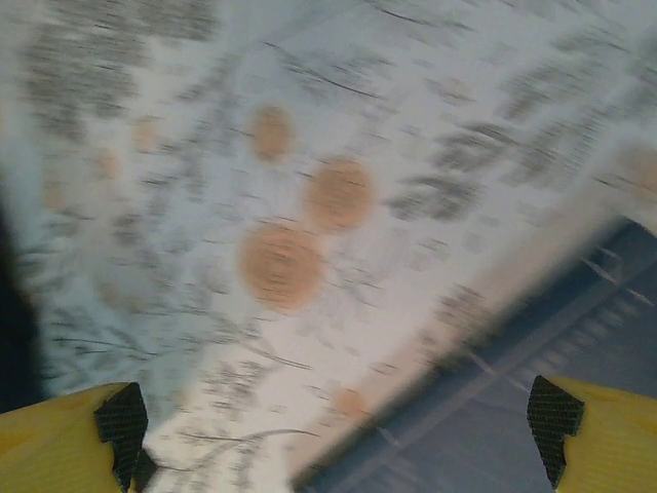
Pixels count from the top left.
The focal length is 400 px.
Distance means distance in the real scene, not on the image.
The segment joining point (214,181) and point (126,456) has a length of 118 millimeters.
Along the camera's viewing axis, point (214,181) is 178 millimeters out.
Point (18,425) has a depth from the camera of 71 millimeters.
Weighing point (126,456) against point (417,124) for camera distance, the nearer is point (126,456).
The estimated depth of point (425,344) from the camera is 157 millimeters.
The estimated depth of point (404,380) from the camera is 162 millimeters.
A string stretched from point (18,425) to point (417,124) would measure 137 millimeters.
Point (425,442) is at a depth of 154 millimeters.
